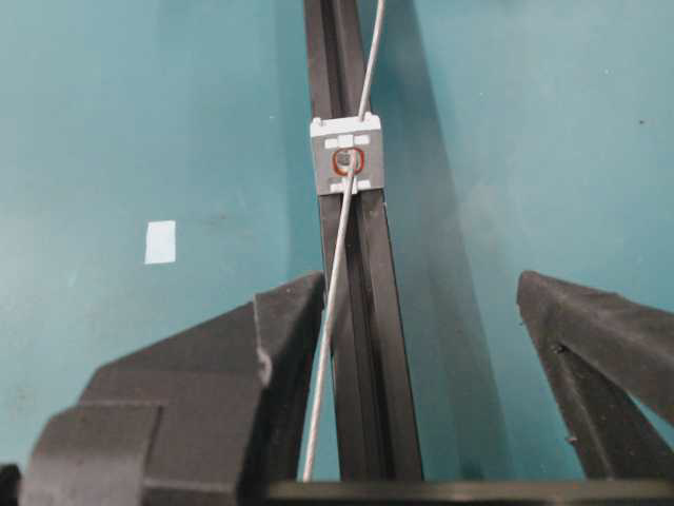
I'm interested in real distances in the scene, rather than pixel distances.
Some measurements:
point-to-point distance the point at (33,225)–the point at (415,163)	144mm
depth of the point at (33,225)	254mm
camera depth of the point at (452,377)	211mm
the point at (593,129) z-depth	256mm
the point at (415,163) depth value	254mm
